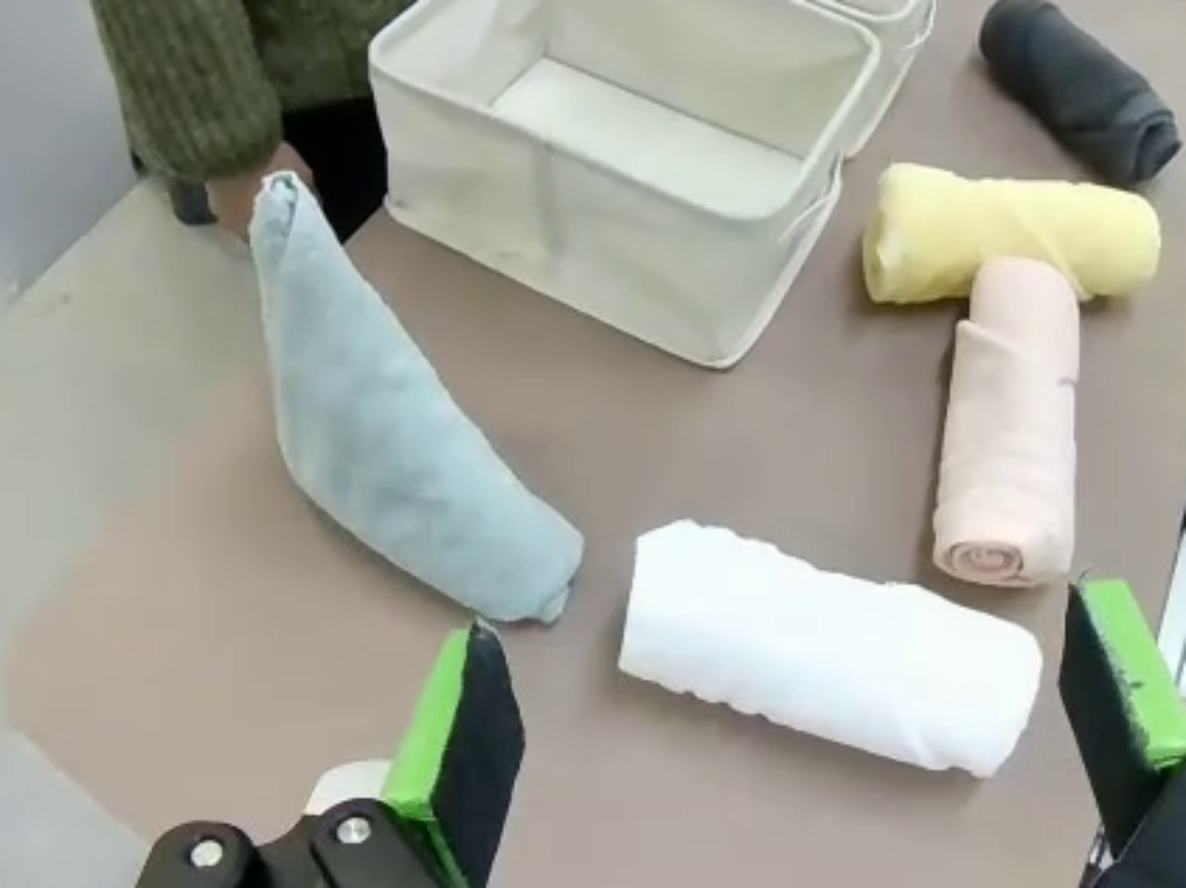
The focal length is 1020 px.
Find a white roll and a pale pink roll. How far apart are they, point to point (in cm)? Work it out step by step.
White roll: pixel (886, 670), depth ≈ 47.5 cm
Pale pink roll: pixel (1004, 521), depth ≈ 52.9 cm
Difference across the image ≈ 9.8 cm
Depth difference = 52.9 - 47.5 = 5.4 cm
Straight-line distance = sqrt(difference across the image^2 + depth difference^2) = sqrt(9.8^2 + 5.4^2) = 11.2 cm
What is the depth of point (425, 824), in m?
0.10
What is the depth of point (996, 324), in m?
0.61
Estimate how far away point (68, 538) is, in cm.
139.3
